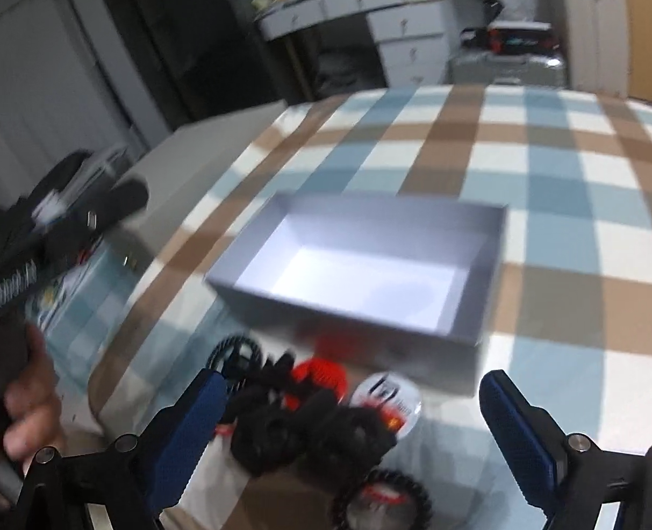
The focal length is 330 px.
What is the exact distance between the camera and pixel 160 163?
595mm

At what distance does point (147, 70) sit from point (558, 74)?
2.704 metres

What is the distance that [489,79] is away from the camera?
3.233 ft

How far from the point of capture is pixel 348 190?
13.78 inches

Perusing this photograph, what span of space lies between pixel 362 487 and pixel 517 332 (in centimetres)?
13.1

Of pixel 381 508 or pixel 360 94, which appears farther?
pixel 360 94

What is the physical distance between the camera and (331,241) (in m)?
0.277

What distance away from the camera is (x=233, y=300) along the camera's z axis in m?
0.222

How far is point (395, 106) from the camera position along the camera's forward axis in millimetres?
488

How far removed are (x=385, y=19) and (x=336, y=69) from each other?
492mm

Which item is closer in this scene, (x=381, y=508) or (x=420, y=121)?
(x=381, y=508)

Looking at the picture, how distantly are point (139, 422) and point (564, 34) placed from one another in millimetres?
1662

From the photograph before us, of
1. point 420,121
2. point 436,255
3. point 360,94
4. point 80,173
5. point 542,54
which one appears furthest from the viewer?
point 80,173

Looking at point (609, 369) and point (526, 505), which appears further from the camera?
point (609, 369)

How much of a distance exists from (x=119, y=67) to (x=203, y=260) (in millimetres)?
2924

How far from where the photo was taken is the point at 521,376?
15.9 centimetres

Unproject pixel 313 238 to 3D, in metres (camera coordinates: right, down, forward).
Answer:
(-0.011, -0.023, 0.287)

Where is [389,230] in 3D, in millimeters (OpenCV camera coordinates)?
(46, -25, 236)

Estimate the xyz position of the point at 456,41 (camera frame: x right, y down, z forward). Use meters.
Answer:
(0.595, -1.093, 1.245)

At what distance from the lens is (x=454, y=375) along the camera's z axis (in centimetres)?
15.2

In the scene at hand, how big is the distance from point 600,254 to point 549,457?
21.0 cm

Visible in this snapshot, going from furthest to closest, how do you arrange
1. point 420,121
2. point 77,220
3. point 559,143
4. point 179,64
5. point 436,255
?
point 179,64
point 420,121
point 559,143
point 436,255
point 77,220

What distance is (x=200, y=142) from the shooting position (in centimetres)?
56.6
